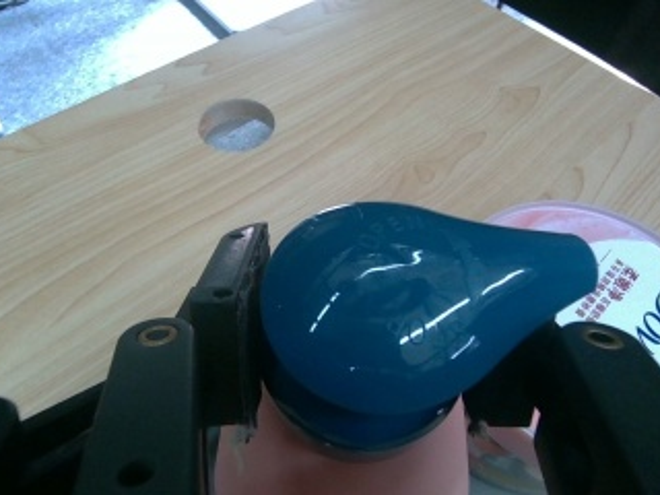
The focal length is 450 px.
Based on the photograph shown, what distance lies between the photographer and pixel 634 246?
0.165 m

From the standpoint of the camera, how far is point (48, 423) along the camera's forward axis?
0.063 meters

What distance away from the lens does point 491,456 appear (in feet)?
0.543

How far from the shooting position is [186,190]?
0.261 m

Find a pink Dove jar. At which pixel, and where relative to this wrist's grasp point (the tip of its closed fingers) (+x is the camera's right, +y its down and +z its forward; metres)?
[658, 300], offset (0.105, 0.010, 0.040)

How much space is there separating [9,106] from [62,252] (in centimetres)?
126.6

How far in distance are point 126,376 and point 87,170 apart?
9.68 inches

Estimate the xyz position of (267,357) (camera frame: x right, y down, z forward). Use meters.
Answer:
(-0.012, 0.020, 0.082)

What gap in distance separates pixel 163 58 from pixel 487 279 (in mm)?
1477

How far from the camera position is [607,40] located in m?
1.071

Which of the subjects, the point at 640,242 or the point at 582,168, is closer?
the point at 640,242

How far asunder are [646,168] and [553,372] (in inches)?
10.96

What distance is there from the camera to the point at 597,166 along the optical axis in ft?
0.937

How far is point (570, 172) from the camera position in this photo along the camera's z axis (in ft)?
0.925

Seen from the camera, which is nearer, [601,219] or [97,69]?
[601,219]

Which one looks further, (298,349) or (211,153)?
(211,153)

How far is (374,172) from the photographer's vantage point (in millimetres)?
275

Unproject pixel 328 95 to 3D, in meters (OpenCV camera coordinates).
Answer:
(-0.001, -0.105, 0.311)
